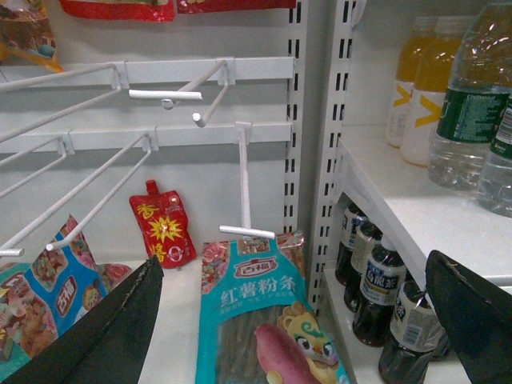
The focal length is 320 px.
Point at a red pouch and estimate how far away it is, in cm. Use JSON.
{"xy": [164, 225], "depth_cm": 59.5}
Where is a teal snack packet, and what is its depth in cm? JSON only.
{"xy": [264, 321], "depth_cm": 45.7}
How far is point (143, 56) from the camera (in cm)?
45.6
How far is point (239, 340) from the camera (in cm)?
44.4
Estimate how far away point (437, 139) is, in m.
0.385
